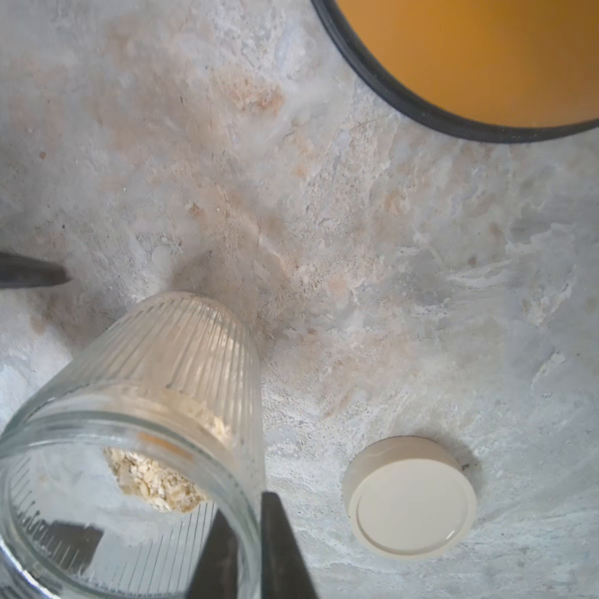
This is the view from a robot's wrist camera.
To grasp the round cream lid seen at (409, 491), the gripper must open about 8 cm.
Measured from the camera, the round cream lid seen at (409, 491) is 22 cm away.
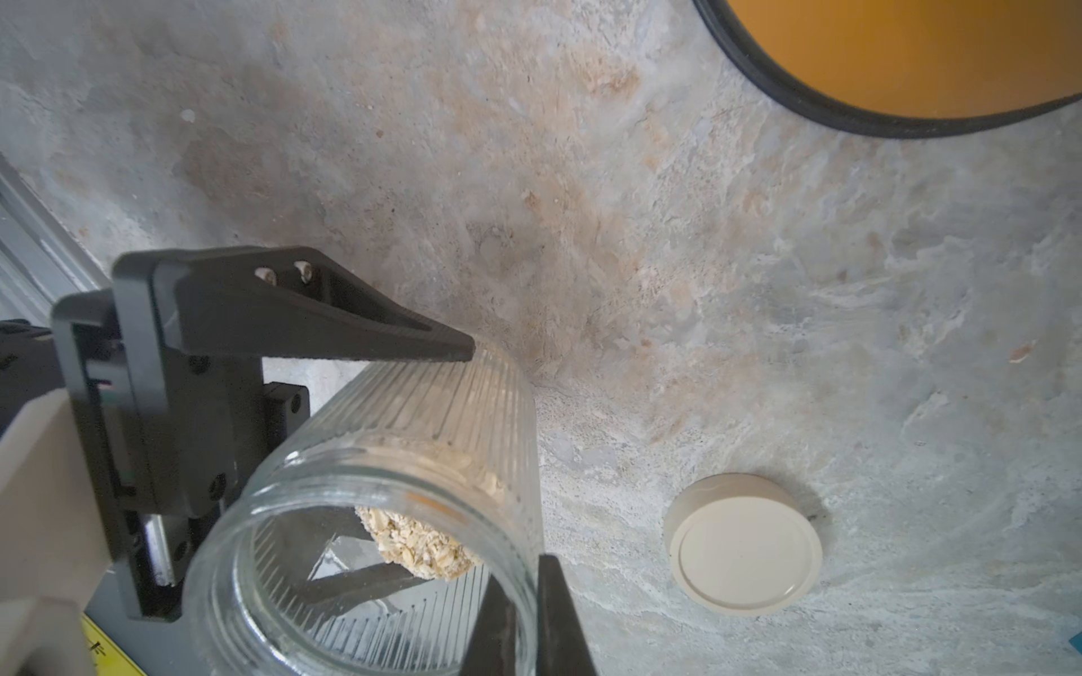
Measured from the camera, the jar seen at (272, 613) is 11 cm away.
